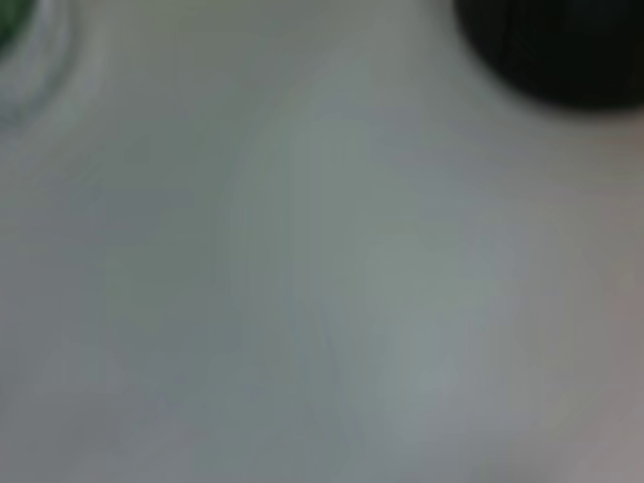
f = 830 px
Operator: Roughly how far is point x=405, y=234 from point x=191, y=340 in the actual scene, in centimeters? A rough figure will do. Answer in JSON.
Robot: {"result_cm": 6}
Operator: From the camera, how far is point x=538, y=92, in centimeters? A rough figure will do. Answer in JSON.
Robot: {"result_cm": 23}
Operator: the depth at point x=363, y=61, in centimeters? A rough figure will do. Answer in JSON.
Robot: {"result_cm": 24}
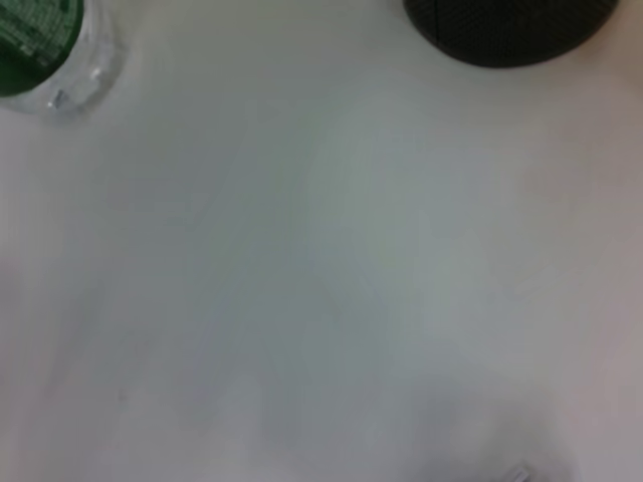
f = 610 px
Operator: Roughly how far is the bottle located at x=40, y=44 from the pen holder located at x=512, y=25 in the actual scene, in centimeters? A rough figure will do. Answer in JSON.
Robot: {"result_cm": 16}
Operator: From the camera, how far is the pen holder located at x=512, y=25, in centimeters? A rough figure will do. Answer in JSON.
Robot: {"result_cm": 19}
Operator: the depth at point x=500, y=325, in centimeters? A rough figure will do. Answer in JSON.
Robot: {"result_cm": 20}
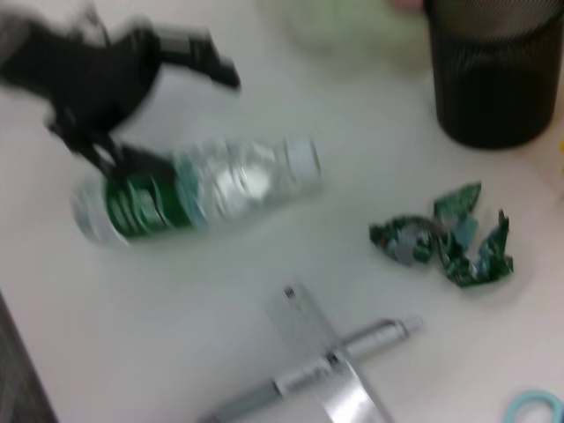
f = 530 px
Operator: Roughly how far is the bottle located at x=194, y=190 from point x=63, y=251 in the actual scene, in centimeters? A rough figure will do. Answer in JSON.
Robot: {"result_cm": 14}
Operator: From the camera, how far is the bottle located at x=194, y=190, in centimeters? A rough figure will do. Answer in JSON.
Robot: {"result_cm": 37}
Operator: the depth at point x=434, y=211, in centimeters? A rough figure will do. Answer in JSON.
Robot: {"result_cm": 35}
